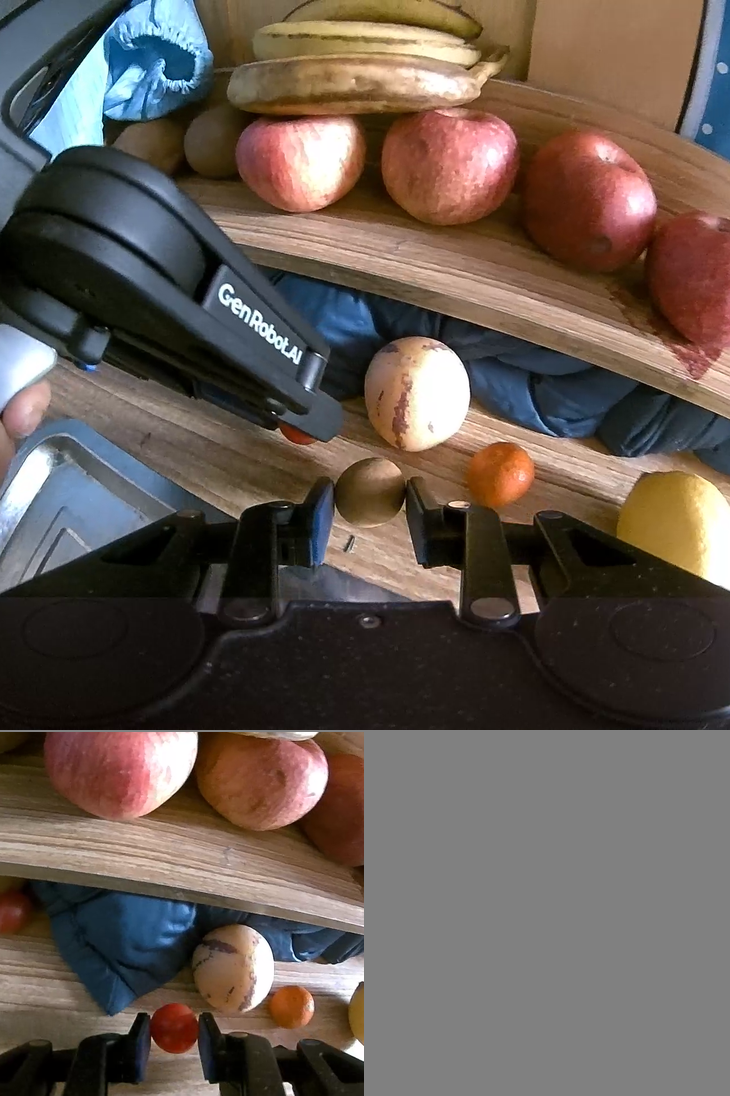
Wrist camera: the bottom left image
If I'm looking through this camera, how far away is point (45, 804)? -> 13.6 cm.
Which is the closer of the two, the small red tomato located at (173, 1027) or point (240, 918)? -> The small red tomato located at (173, 1027).
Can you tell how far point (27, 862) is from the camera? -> 12.3 cm.
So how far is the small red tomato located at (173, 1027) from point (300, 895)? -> 10.0 cm.
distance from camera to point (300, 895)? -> 17.6 cm.
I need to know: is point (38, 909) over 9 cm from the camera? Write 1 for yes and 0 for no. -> 1
